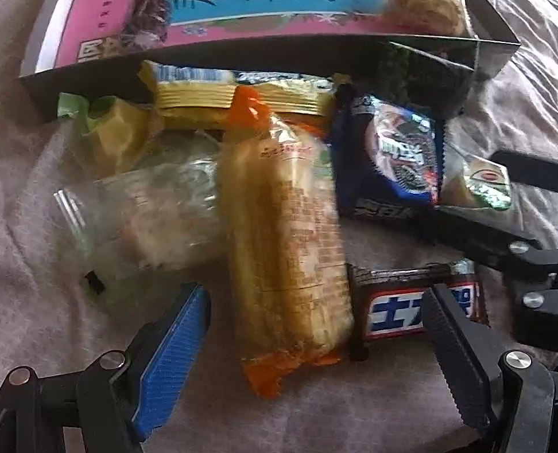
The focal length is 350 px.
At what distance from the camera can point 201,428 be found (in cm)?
12.0

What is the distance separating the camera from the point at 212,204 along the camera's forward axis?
117 millimetres

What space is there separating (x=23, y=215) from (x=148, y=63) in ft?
0.275

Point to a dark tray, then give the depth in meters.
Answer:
(270, 64), 0.153 meters

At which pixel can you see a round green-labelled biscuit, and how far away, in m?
(480, 182), 0.152 m

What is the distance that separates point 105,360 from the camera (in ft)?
0.253

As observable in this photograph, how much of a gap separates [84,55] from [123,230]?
12.7 centimetres

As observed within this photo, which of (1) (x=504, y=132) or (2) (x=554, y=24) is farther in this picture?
(2) (x=554, y=24)

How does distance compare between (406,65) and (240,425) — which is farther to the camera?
(406,65)

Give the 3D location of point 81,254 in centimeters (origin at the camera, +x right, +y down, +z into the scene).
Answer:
(-7.7, 1.2, 12.2)

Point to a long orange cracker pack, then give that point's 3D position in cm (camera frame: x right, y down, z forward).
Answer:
[285,239], at (0.2, 0.4, 11.1)

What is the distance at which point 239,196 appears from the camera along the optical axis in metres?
0.116

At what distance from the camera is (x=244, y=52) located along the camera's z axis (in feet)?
0.473

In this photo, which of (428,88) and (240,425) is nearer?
(240,425)

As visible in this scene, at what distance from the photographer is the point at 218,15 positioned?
187 mm

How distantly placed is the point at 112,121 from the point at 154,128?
0.77 inches

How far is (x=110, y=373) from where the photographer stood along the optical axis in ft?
0.241

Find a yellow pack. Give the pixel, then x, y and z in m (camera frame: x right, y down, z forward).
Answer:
(193,98), at (-0.034, -0.048, 0.127)

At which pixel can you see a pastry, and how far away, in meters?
(150, 216), 0.113 meters

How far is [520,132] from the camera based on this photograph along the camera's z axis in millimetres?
192

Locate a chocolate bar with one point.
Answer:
(413, 302)

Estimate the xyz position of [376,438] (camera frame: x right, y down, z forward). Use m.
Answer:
(0.037, 0.089, 0.124)

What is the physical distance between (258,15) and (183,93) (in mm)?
104
